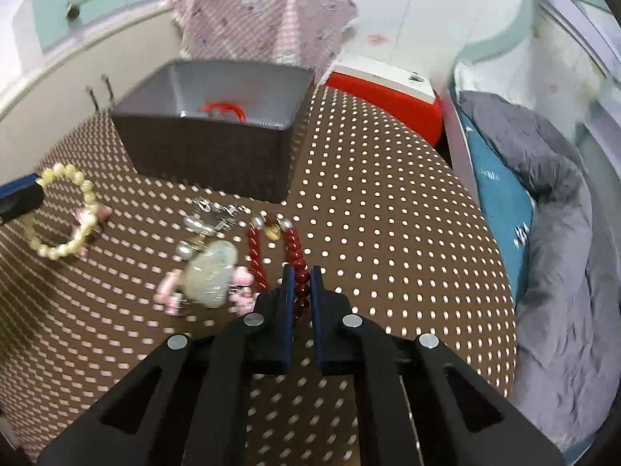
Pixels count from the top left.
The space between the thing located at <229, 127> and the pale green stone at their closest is 4cm.
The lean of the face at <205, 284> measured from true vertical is 78°.
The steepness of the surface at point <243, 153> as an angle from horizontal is 85°.
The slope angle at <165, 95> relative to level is 89°.
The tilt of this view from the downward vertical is 31°.
